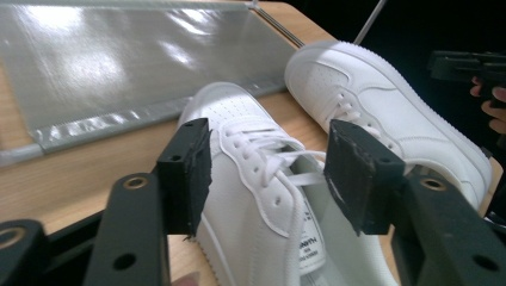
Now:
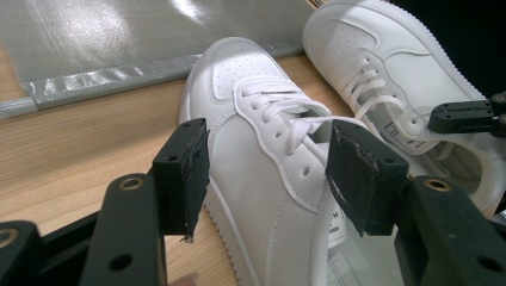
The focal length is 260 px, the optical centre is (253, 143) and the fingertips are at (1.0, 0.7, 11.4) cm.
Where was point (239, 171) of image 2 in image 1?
[224, 203]
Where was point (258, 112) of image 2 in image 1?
[239, 150]
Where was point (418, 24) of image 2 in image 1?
[383, 63]
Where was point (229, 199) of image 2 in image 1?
[216, 228]
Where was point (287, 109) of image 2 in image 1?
[265, 145]
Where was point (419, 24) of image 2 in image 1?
[385, 63]
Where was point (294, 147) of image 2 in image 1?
[267, 180]
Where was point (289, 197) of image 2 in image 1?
[264, 224]
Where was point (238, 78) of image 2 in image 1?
[222, 119]
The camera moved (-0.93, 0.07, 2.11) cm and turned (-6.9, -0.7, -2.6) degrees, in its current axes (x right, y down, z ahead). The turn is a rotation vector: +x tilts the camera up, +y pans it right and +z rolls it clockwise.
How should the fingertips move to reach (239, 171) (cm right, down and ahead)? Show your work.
Same point in image 1: (224, 203)
Lens distortion: small, but the point shifts too little to triangulate reliably
Depth by eye: about 15.4 cm
Right of the camera = (x - centre x) * depth / focal length = (239 - 253) * 15.4 / 260 = -0.8 cm
Down from the camera = (y - centre y) * depth / focal length = (171 - 143) * 15.4 / 260 = 1.7 cm
Offset = (right, down, depth) - fingertips = (-0.8, 1.7, 15.4) - (1.0, 0.7, 11.4) = (-1.8, 1.0, 4.0) cm
Between the fingers? no
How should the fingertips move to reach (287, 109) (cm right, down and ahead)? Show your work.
Same point in image 1: (265, 145)
Lens distortion: small
Without the rotation = (265, 145) rotated by (6.9, 0.7, 2.6) degrees = (269, 114)
Shift in x = 269 - 287 = -18 px
Pixels from centre = 269 - 253 = 16 px
Depth = (focal length * move right - pixels from centre * move ahead) / shift = (260 * (-0.93) - 16 * 2.11) / (-18) = (-241.8 - 33.76) / (-18) = -275.56 / (-18) = 15.3 cm
Right of the camera = (x - centre x) * depth / focal length = (287 - 253) * 15.3 / 260 = 2.0 cm
Down from the camera = (y - centre y) * depth / focal length = (109 - 143) * 15.3 / 260 = -2.0 cm
Offset = (right, down, depth) - fingertips = (2.0, -2.0, 15.3) - (1.0, 0.7, 11.4) = (1.0, -2.7, 3.9) cm
Between the fingers? no
